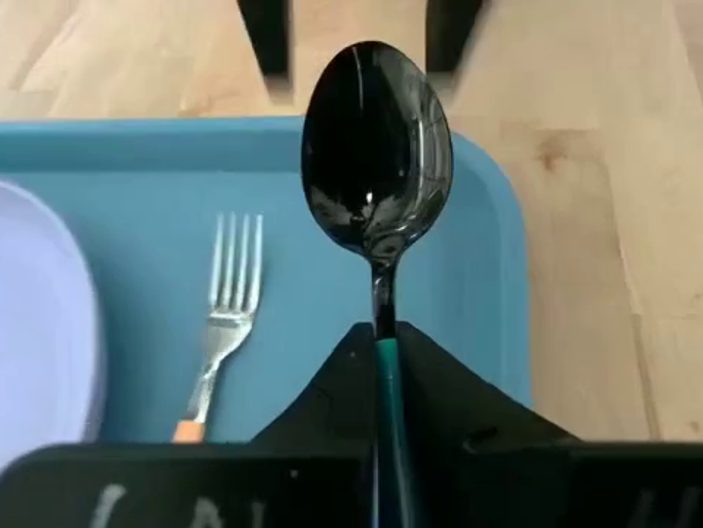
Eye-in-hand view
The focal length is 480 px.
Input: Along the viewing direction, how far away is the spoon @ 377,159? (Unit: centimeters)
Output: around 10.8 centimetres
Input: Along the viewing direction, how far away is the spot at pixel 267,401? (Unit: centimeters)
Output: around 19.5 centimetres
Input: Along the viewing direction, how far away is the spot at pixel 148,24? (Unit: centimeters)
Output: around 33.3 centimetres
Input: Along the viewing direction, how far away is the spot at pixel 593,339? (Unit: centimeters)
Output: around 18.9 centimetres
Input: Along the viewing direction, how far away is the spot at pixel 551,209? (Unit: centimeters)
Output: around 21.8 centimetres
Input: Along the viewing direction, how far away is the spot at pixel 700,153? (Unit: centimeters)
Output: around 21.8 centimetres
Input: Nearer to camera: the spot at pixel 655,402, or the spot at pixel 568,138?
Output: the spot at pixel 655,402
Input: Work out how far the spot at pixel 267,401 is from the spoon @ 377,159. (Unit: centimeters)
Output: around 12.6 centimetres
